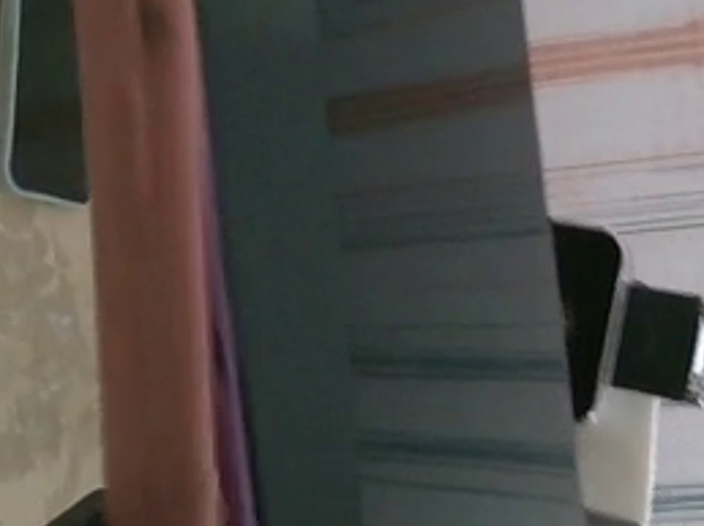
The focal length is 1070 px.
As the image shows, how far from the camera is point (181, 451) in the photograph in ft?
0.282

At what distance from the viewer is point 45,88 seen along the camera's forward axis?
1.810ft

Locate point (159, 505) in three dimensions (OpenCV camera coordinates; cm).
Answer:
(-1.5, 1.9, 8.7)

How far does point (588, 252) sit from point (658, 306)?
0.021m

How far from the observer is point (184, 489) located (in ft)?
0.284

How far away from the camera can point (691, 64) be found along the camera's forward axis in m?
0.676

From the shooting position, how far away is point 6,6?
0.534 m

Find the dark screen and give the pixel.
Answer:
(405, 284)

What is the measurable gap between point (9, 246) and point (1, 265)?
0.42 inches

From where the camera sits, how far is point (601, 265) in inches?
8.37

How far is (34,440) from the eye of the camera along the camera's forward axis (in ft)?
1.795

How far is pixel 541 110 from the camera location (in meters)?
0.708

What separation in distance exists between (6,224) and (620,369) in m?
0.387

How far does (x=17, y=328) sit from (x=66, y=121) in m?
0.109

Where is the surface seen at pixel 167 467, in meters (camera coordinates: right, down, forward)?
(-0.014, 0.016, 0.086)
